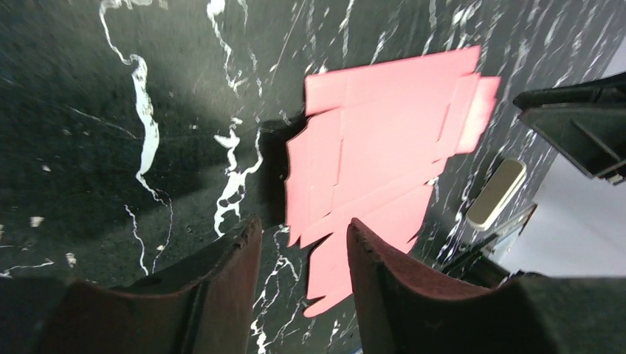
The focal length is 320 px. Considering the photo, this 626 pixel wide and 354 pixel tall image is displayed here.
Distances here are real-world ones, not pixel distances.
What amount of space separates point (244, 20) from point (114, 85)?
5.8 centimetres

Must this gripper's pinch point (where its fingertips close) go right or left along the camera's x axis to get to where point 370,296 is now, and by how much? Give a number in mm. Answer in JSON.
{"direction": "right", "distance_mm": 21}

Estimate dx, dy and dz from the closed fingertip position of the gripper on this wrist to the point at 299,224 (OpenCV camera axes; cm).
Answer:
(-0.3, 1.3, 6.9)

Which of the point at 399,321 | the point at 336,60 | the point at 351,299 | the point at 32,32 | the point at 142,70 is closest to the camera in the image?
the point at 399,321

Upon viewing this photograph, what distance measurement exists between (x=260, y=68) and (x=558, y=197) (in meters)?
0.795

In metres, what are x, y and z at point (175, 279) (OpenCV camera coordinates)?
(-0.029, 0.022, 0.070)

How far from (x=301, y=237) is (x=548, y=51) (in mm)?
355

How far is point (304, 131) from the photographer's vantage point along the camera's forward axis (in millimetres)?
181

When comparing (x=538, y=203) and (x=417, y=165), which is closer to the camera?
(x=417, y=165)

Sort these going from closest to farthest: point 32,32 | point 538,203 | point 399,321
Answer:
point 399,321, point 32,32, point 538,203

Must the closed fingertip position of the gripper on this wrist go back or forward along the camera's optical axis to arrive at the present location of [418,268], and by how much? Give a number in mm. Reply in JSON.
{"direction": "back", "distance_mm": 66}

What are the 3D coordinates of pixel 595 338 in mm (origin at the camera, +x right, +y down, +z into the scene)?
(27, 15, 30)

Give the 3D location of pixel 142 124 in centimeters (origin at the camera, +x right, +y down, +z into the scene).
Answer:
(-6.7, -2.2, 12.8)

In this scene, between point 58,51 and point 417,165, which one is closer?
point 58,51

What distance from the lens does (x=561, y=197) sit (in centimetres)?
68.8

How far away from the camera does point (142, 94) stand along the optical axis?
123 mm

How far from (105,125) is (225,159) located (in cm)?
5.5

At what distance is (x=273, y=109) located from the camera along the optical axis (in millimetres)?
164

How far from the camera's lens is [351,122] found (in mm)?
204

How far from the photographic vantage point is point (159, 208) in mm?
150

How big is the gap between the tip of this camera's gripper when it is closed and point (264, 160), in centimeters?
4.5

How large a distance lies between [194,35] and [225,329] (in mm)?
107

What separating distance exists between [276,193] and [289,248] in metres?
0.054

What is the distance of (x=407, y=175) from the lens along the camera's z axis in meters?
0.282

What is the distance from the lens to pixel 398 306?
6.6 cm

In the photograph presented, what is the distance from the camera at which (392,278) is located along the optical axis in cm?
7.4

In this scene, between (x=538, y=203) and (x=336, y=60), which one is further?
(x=538, y=203)
